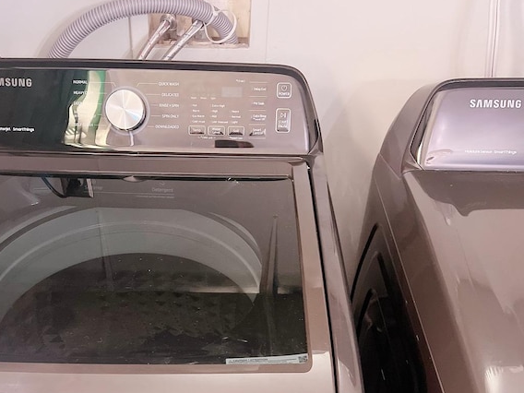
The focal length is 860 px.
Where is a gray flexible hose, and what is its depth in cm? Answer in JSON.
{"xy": [140, 9], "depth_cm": 140.3}
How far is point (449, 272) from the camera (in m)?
1.14
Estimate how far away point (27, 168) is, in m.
1.35
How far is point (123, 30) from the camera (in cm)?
149.2
